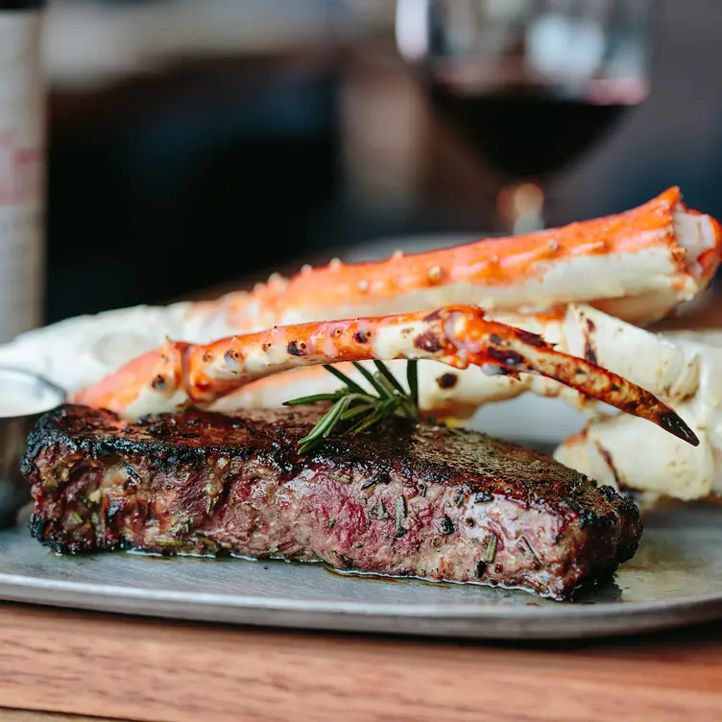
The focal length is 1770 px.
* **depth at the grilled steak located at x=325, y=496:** 41 centimetres
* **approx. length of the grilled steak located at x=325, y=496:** 14 centimetres
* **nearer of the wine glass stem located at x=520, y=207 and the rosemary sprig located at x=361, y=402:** the rosemary sprig
